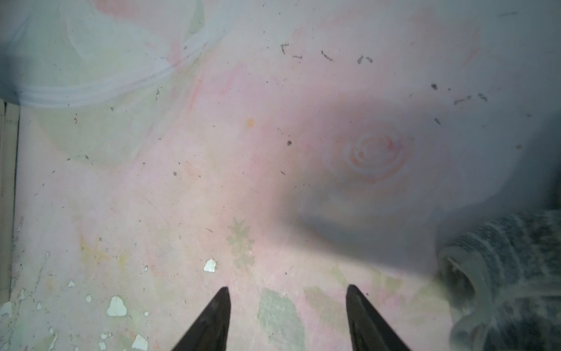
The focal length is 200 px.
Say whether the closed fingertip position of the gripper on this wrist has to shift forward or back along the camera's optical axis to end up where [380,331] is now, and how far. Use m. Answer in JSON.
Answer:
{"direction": "back", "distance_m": 0.031}

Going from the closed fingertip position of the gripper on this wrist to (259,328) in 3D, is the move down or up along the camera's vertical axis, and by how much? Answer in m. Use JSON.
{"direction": "down", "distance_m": 0.051}

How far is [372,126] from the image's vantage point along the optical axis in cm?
13.0

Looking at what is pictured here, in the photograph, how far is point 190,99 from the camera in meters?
0.157

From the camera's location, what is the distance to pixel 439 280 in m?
0.121

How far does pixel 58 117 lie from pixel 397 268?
1.017ft

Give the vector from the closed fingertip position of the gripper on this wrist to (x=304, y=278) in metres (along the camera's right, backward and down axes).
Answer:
(0.017, -0.043, 0.014)

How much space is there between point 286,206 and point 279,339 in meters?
0.089

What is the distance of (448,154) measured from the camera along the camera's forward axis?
0.121 m

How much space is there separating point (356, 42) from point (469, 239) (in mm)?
132

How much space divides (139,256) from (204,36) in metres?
0.176

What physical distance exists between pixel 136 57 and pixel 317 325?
243mm

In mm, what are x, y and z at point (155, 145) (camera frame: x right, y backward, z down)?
(-104, -164, -26)

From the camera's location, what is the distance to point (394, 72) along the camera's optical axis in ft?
0.417

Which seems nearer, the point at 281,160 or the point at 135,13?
the point at 281,160

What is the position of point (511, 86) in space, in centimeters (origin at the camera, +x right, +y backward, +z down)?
(13.4, -11.4, -5.0)

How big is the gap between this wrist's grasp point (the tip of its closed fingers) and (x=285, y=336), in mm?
71

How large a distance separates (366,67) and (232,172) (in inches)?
4.53

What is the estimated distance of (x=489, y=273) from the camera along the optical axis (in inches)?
4.00

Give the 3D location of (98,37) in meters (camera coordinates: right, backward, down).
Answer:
(-0.162, -0.175, -0.118)

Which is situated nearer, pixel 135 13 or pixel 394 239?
pixel 394 239

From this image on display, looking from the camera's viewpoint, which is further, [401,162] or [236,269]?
[236,269]

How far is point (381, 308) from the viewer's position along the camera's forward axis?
0.419 feet

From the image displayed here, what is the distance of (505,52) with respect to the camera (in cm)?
11.5

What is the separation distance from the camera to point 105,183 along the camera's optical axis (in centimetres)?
17.4
